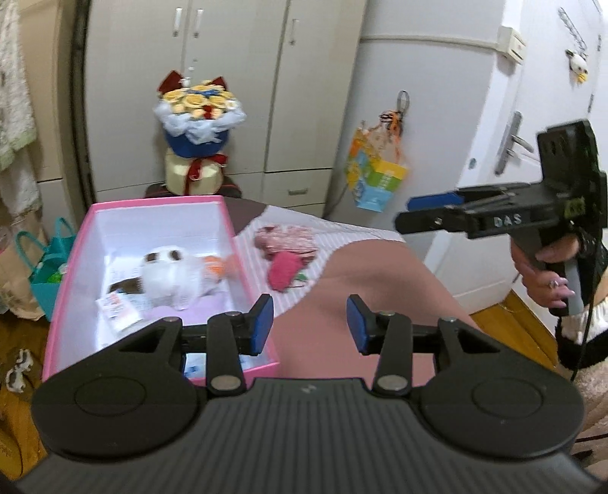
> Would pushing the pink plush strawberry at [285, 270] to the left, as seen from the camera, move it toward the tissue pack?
Yes.
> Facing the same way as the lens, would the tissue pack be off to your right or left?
Left.
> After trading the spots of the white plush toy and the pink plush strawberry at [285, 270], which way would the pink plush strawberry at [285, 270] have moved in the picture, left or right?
Left.
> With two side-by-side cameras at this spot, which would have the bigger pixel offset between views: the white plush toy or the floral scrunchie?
The white plush toy.
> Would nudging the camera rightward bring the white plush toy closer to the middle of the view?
No.
